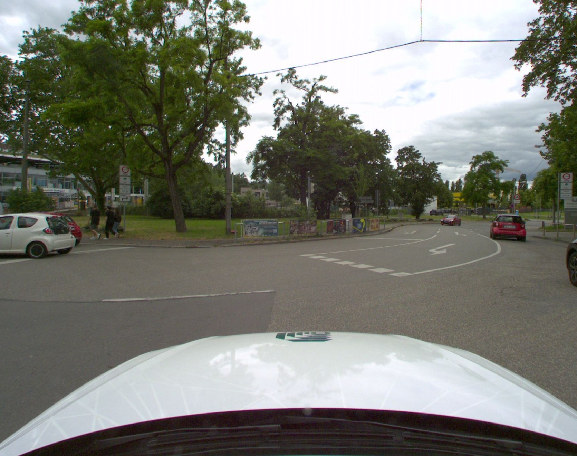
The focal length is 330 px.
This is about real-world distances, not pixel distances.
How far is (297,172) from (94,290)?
1940 centimetres

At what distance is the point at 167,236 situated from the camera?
1881 cm

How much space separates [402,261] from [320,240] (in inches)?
348

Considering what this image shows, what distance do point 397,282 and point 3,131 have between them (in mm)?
38969

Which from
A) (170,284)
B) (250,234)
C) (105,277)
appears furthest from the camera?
(250,234)

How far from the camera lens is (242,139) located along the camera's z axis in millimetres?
20345

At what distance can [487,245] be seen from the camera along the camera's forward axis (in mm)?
14710

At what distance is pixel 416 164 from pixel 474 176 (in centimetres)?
1788

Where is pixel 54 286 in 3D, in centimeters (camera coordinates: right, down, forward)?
(-473, 115, 703)

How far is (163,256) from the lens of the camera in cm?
1157

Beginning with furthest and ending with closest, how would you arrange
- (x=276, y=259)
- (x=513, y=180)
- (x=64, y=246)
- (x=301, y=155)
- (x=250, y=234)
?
(x=513, y=180)
(x=301, y=155)
(x=250, y=234)
(x=64, y=246)
(x=276, y=259)

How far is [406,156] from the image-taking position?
55091 millimetres

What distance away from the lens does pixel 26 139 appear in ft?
90.9

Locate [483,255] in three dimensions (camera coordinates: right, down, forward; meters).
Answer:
(6.56, 0.90, 11.10)

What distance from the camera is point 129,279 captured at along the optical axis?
24.9 feet

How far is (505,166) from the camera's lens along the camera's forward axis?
201 feet

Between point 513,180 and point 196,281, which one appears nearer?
point 196,281

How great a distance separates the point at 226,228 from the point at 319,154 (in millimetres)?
8152

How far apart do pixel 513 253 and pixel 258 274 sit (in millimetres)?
9527

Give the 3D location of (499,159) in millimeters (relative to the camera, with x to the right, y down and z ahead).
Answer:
(39288, -12578, 60359)

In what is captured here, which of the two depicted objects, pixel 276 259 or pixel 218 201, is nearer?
pixel 276 259

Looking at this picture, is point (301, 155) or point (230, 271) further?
point (301, 155)

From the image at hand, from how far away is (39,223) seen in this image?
11.1m
